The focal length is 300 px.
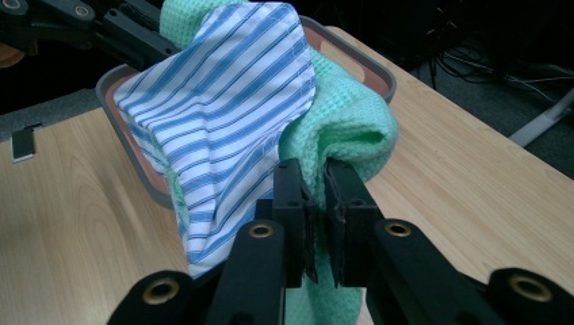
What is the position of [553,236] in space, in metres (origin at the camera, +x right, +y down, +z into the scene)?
(0.280, 0.078, 0.307)

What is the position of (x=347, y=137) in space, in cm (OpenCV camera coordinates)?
(2.0, -0.8, 9.8)

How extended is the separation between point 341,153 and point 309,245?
32 millimetres

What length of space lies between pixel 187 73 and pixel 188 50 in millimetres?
13

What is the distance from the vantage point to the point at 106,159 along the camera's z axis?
344 mm

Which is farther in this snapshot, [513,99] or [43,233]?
[513,99]

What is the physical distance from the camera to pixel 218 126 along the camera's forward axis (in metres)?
0.13

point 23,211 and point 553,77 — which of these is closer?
point 23,211

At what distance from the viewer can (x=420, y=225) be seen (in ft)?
1.01

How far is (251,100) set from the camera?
0.414 feet

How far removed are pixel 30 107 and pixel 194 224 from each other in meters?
1.38

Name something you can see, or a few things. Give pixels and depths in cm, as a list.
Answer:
- striped cloth (217, 122): 13.3 cm
- green cloth (352, 127): 9.5 cm

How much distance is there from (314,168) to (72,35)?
12.4cm

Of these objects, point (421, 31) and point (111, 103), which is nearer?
point (111, 103)

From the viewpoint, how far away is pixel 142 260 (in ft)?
0.90

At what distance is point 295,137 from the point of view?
101 millimetres

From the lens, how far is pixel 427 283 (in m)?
0.05

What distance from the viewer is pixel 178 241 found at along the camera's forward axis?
286 mm
